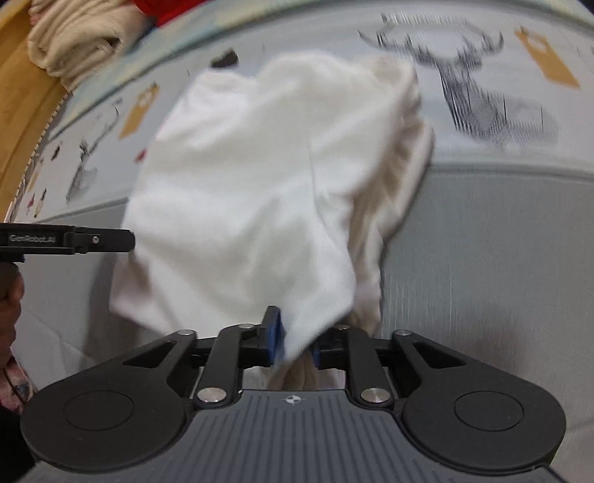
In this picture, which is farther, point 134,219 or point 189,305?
point 134,219

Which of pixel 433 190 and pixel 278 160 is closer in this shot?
pixel 278 160

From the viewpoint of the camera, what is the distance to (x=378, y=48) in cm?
24.5

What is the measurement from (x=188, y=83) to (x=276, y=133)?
312mm

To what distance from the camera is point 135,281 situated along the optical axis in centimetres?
17.7

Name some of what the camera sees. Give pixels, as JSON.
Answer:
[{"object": "beige folded cloth", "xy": [71, 41]}]

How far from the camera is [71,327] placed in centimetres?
29.0

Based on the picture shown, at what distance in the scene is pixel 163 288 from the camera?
168mm

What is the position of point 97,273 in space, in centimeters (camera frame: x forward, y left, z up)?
(29.2, 25.5, -3.0)

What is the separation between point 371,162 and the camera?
0.429ft

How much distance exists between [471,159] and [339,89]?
118mm

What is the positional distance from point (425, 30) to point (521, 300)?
1.049 ft

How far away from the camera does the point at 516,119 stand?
17.0cm

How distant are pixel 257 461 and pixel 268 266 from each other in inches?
4.19

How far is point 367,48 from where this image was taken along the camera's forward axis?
25.0cm

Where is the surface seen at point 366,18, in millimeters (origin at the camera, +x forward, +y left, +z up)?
(272, -99, 317)

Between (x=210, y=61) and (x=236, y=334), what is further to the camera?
(x=210, y=61)

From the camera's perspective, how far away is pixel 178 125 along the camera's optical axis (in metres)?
0.193
